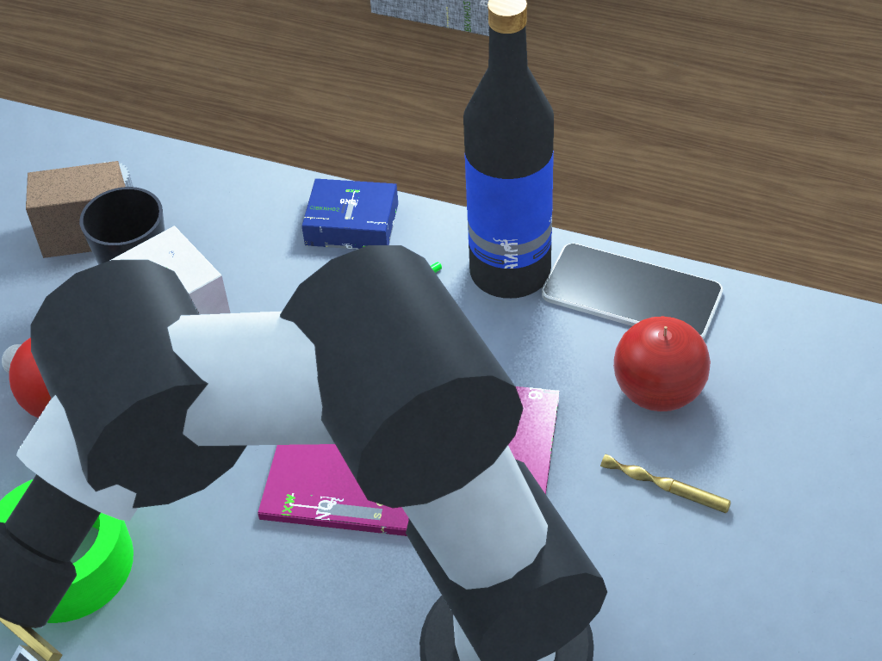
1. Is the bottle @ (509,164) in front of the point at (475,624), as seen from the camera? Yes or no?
no
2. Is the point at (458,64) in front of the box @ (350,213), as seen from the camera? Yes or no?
no
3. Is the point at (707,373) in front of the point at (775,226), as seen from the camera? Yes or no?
yes
